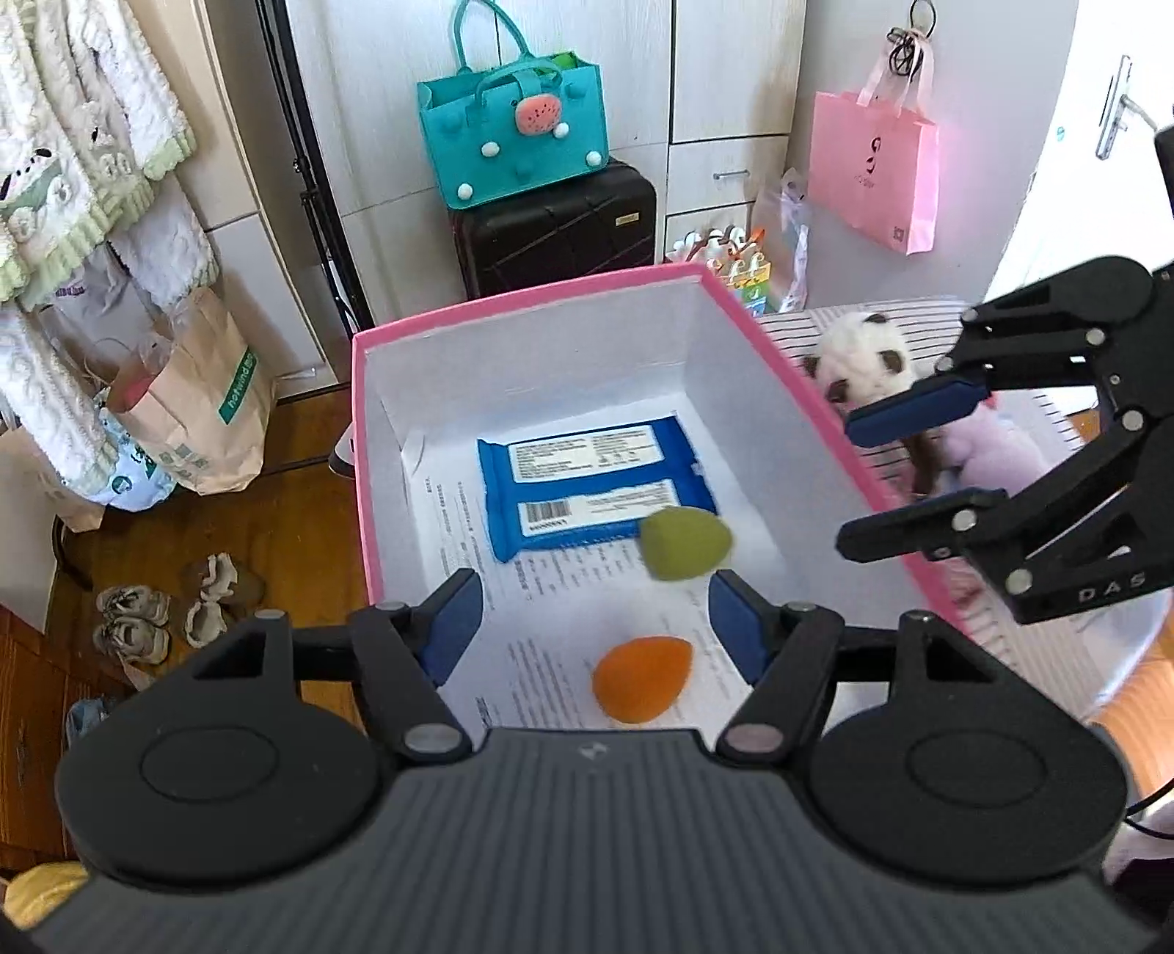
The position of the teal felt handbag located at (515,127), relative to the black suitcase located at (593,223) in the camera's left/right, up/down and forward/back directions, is 11.6 cm left, 10.8 cm up and 13.7 cm back.
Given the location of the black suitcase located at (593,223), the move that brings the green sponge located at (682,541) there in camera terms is 4.0 cm left, 42.0 cm up and 57.9 cm forward.
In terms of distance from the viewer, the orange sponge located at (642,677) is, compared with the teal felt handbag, closer.
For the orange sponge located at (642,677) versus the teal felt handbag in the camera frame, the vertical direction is down.
